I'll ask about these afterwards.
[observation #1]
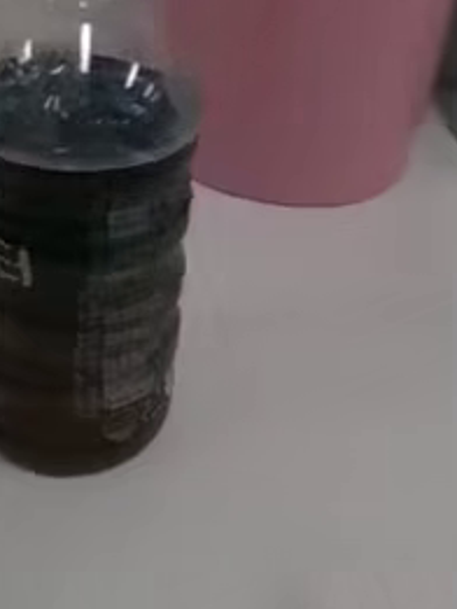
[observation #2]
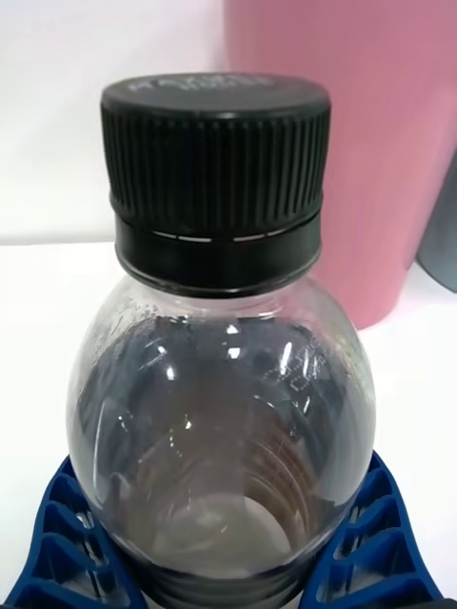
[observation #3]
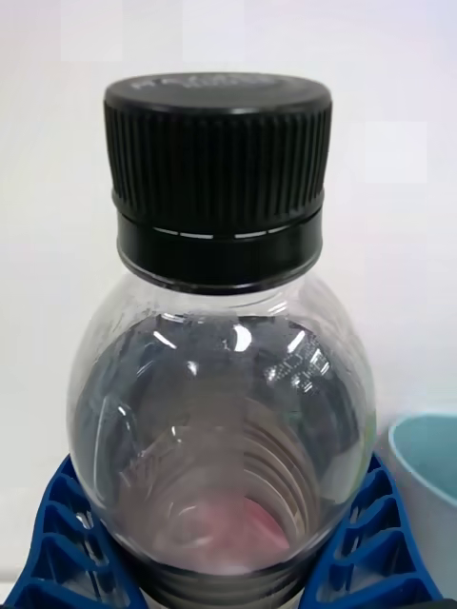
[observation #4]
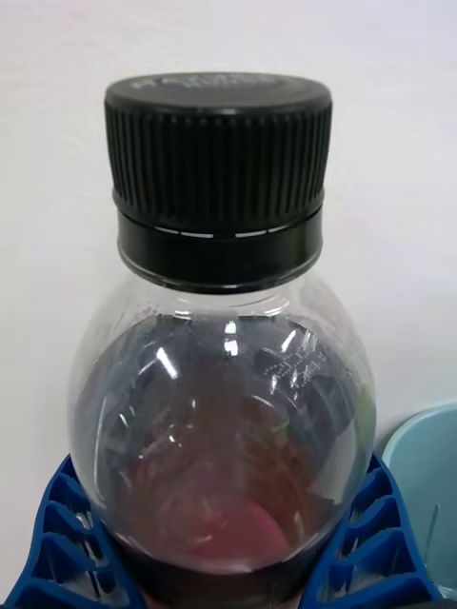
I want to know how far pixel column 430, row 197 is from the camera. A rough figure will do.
It's 19 centimeters away.

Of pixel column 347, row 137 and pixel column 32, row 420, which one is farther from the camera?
Pixel column 32, row 420.

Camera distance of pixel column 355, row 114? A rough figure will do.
Approximately 17 centimeters.

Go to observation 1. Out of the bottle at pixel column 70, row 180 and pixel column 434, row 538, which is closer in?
The bottle at pixel column 70, row 180, I think.

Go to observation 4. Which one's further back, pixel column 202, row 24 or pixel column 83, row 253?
Pixel column 83, row 253 is the more distant one.

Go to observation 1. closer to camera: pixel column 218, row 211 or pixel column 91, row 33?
I'd say pixel column 91, row 33.

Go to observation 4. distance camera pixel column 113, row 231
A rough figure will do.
I'd estimate 18 centimeters.

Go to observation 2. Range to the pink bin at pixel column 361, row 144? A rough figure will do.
Maybe 20 centimeters.

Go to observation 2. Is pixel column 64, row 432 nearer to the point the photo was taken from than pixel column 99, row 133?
yep

